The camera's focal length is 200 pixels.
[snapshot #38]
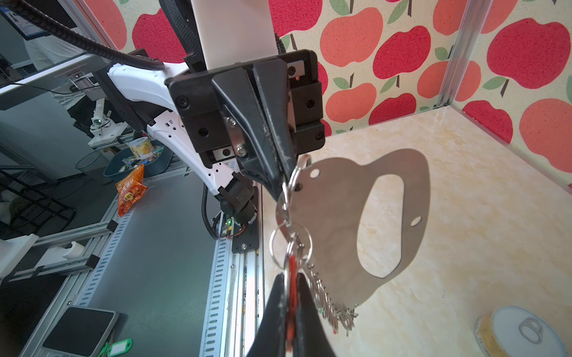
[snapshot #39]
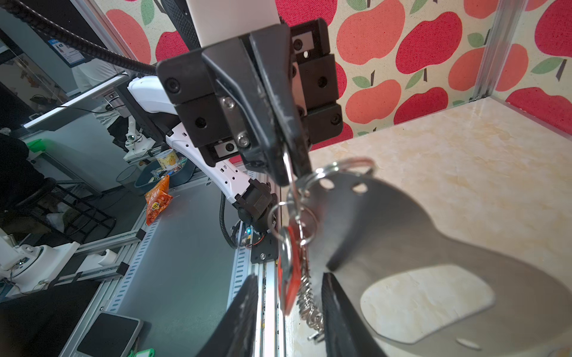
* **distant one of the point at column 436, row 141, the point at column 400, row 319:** point at column 436, row 141
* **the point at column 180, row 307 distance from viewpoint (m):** 0.482
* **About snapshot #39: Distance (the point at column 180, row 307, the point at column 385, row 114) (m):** 0.827
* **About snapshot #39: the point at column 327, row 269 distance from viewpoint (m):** 0.102
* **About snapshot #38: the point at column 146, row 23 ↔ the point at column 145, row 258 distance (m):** 0.600
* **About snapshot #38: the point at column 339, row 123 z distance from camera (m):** 0.790
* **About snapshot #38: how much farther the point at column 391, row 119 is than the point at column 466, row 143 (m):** 0.218
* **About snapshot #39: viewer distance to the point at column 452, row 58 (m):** 0.621
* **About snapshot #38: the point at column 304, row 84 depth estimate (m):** 0.152
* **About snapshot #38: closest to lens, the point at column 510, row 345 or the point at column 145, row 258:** point at column 510, row 345
